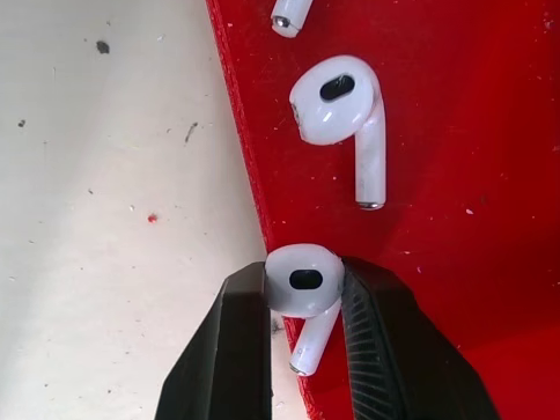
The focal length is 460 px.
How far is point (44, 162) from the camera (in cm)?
11.3
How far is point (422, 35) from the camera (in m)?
0.109
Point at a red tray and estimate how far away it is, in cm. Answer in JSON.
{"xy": [539, 150], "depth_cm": 12.2}
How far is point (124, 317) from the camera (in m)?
0.124
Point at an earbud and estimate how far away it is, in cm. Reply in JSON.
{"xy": [337, 97], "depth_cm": 9.8}
